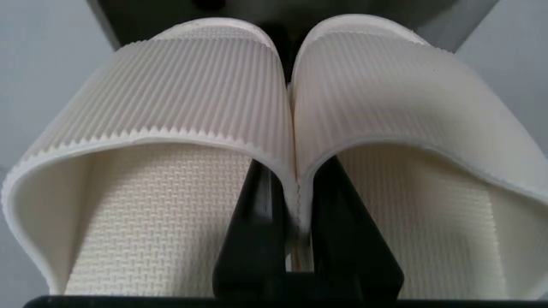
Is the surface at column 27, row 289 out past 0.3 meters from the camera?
yes
